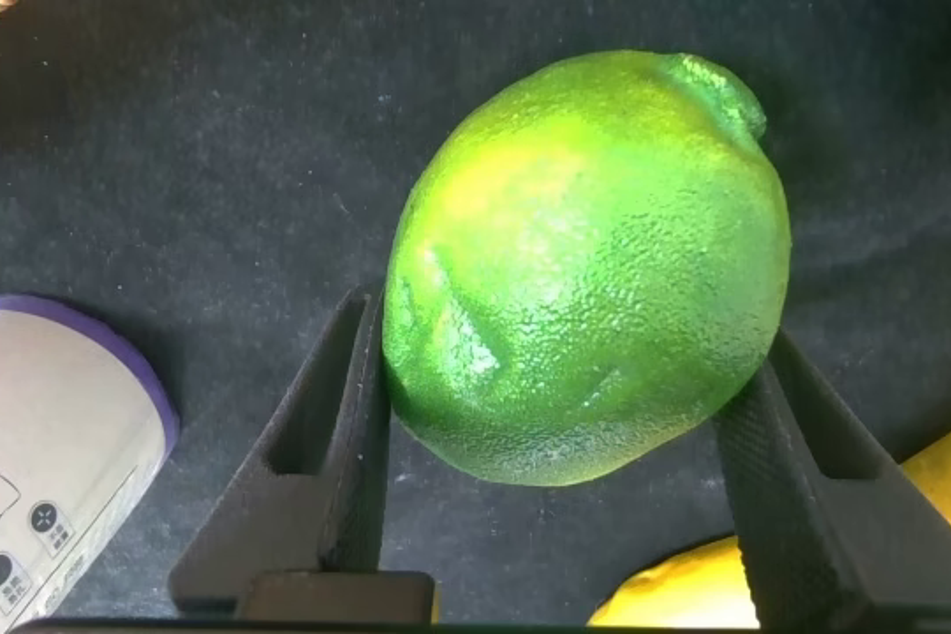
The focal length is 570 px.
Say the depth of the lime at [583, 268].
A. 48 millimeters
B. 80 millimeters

B. 80 millimeters

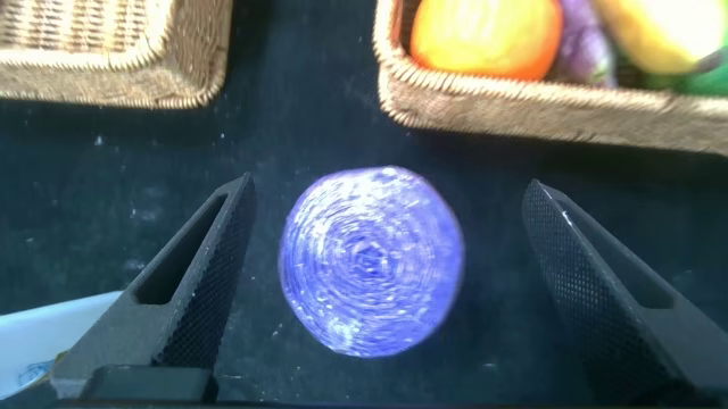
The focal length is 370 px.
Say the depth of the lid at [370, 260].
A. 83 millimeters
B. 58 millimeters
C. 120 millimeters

C. 120 millimeters

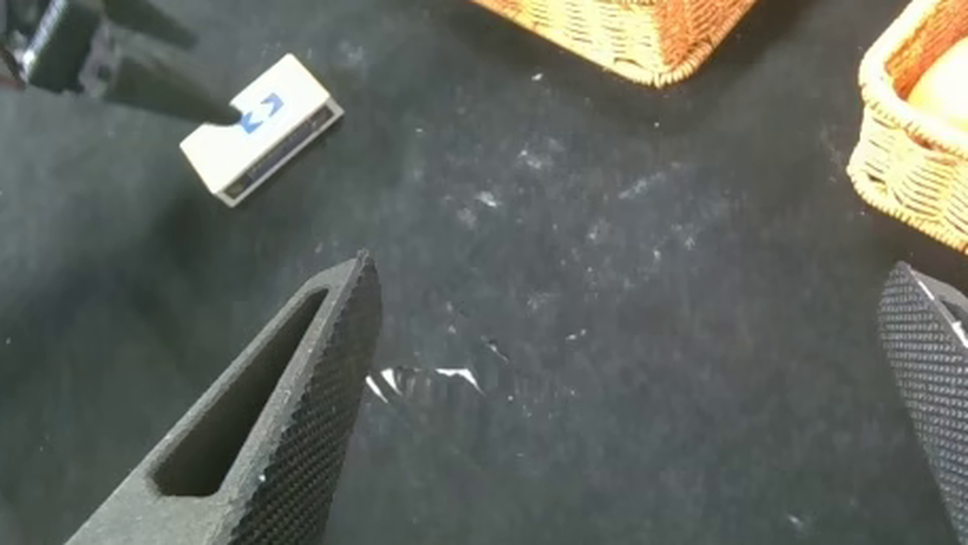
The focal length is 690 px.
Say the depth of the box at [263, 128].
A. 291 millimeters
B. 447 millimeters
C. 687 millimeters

B. 447 millimeters

